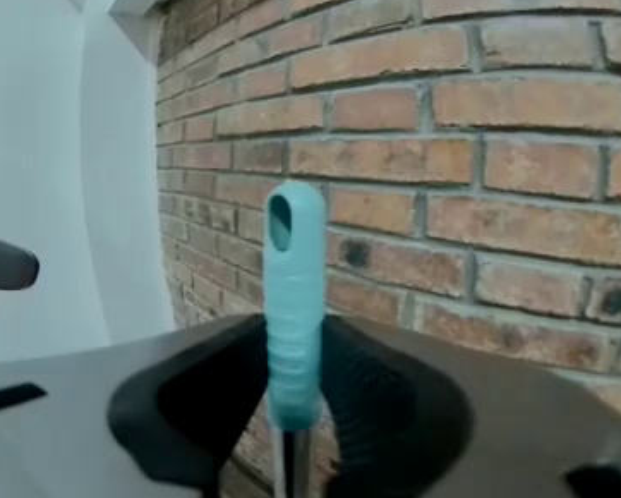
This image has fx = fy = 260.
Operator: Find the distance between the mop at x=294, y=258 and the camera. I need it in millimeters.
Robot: 99 mm
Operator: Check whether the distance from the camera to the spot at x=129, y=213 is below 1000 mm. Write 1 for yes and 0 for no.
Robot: 1
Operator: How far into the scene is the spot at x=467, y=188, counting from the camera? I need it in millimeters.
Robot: 229 mm
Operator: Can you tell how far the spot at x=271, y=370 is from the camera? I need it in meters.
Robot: 0.112 m
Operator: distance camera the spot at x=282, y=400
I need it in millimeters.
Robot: 118 mm
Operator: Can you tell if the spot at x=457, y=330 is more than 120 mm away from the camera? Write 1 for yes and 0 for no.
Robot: 1
